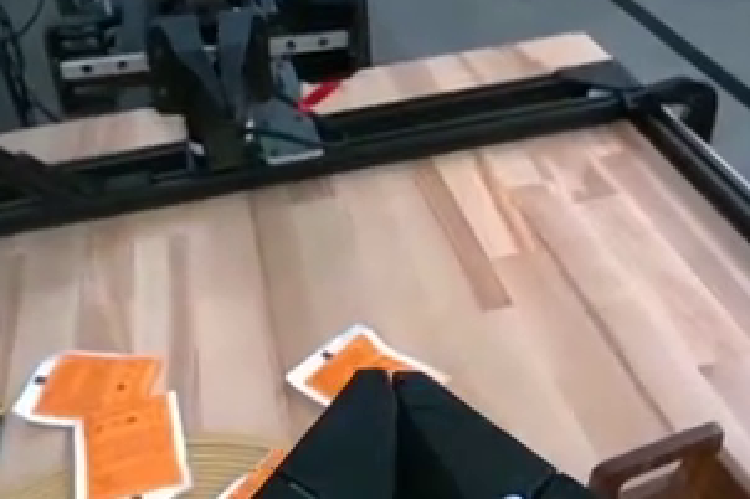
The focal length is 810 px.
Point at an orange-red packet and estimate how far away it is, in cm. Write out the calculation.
Position in the image: (130, 458)
Endpoints: (76, 470), (186, 446)
Span in the image = sqrt((186 - 76)^2 + (470 - 446)^2) = 113 px
Physical span: about 6.6 cm
Depth = focal length * physical span / span in the image = 810 * 6.6 / 113 = 47.3 cm
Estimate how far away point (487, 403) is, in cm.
49.4
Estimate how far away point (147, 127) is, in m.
0.781
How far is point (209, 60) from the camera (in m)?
0.480
